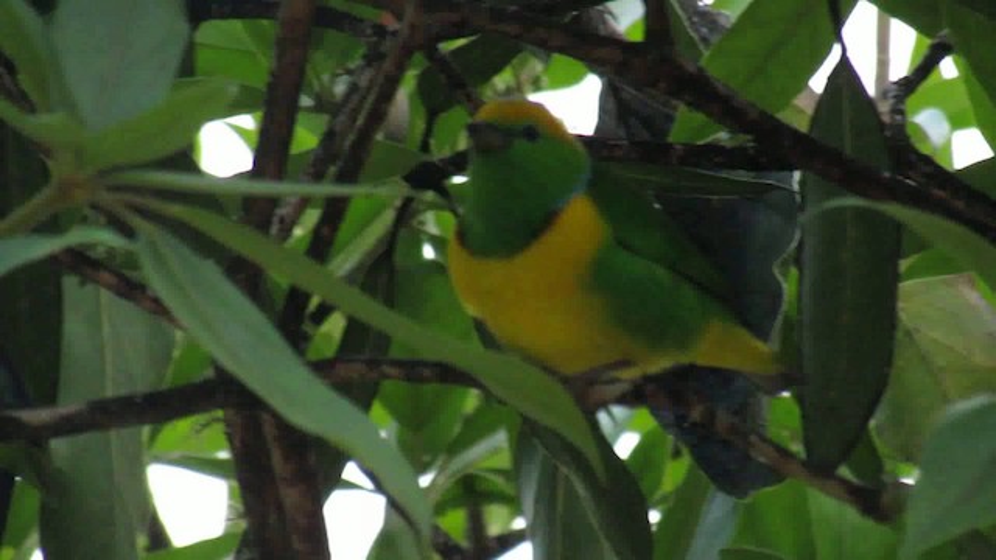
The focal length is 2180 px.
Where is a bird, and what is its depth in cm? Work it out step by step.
Position in the image: (587, 265)
Endpoints: (469, 137), (777, 479)
Apparent span = √((777 - 469)² + (479 - 137)²) = 460 px
True span ≈ 10.5 cm
Depth = focal length × true span / apparent span = 2180 × 10.5 / 460 = 49.8 cm
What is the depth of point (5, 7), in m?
0.332
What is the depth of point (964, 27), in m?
0.404
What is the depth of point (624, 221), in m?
0.504
